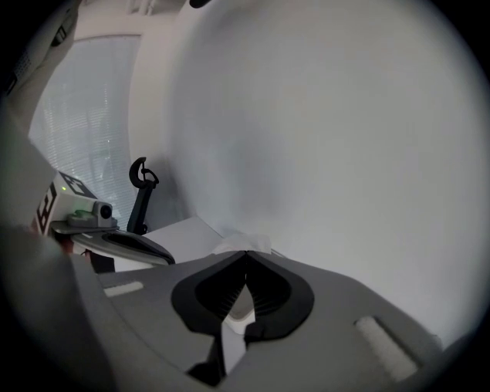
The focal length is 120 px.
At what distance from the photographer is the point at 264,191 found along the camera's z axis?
0.20 meters

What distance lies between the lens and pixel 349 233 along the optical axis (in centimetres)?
11.5

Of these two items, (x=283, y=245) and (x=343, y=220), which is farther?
(x=283, y=245)

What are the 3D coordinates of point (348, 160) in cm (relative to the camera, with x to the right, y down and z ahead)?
(11.3, -3.8, 10.0)

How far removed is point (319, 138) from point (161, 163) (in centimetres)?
112.9

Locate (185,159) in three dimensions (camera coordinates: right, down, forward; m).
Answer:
(-0.276, -0.164, 0.489)

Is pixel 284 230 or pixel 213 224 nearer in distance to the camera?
pixel 284 230

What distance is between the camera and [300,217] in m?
0.16

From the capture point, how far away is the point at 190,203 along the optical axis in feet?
1.93

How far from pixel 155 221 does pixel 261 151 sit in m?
1.22

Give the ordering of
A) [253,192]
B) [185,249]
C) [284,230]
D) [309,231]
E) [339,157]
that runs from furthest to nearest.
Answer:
1. [185,249]
2. [253,192]
3. [284,230]
4. [309,231]
5. [339,157]

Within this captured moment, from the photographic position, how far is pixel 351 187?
10.4 centimetres

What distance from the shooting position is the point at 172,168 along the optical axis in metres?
0.70

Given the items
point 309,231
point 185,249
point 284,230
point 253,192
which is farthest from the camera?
point 185,249

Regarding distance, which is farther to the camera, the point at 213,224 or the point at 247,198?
the point at 213,224

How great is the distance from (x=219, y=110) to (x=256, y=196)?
0.22 metres

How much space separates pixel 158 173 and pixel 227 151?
0.96m

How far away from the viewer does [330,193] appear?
124 mm

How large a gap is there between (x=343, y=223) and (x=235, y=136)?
232mm

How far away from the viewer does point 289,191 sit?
167 mm

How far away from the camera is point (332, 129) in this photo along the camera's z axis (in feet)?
0.33

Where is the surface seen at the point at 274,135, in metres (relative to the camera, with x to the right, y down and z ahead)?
(0.043, -0.090, 0.158)

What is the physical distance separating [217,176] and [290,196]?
8.27 inches
